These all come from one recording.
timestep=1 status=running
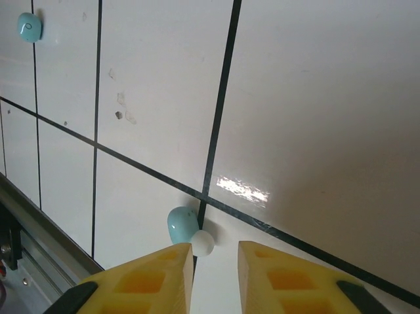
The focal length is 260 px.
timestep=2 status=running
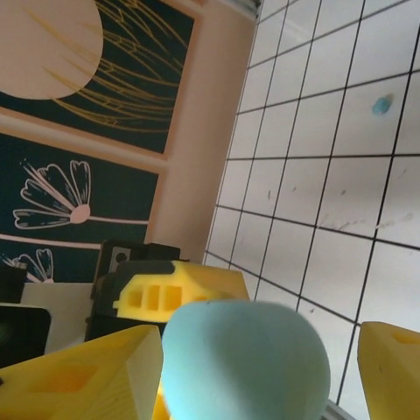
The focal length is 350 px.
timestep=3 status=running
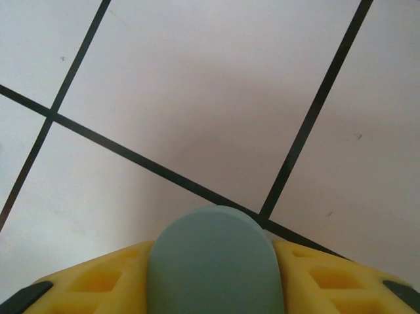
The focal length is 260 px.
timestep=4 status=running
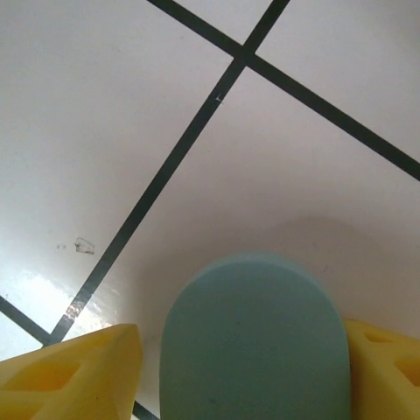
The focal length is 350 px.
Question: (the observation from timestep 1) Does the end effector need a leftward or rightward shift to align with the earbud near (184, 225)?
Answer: Left.

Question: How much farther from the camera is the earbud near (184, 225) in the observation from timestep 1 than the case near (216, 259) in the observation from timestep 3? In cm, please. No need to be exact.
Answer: 5 cm.

